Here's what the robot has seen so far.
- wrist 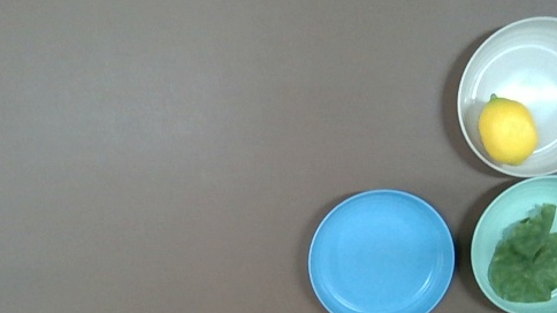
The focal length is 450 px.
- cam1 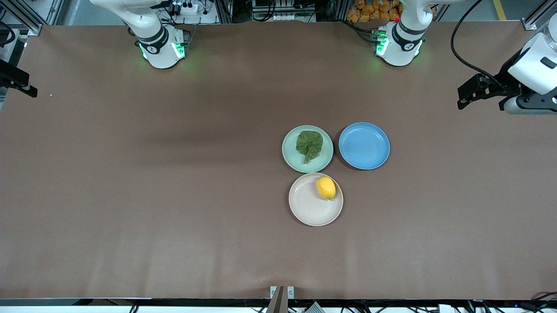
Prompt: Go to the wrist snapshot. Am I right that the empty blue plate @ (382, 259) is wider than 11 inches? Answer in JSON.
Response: {"estimate": false}

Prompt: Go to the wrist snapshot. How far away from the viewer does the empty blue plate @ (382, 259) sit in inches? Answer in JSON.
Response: {"estimate_in": 24.6}

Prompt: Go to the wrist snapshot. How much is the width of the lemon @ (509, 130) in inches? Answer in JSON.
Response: {"estimate_in": 2.8}

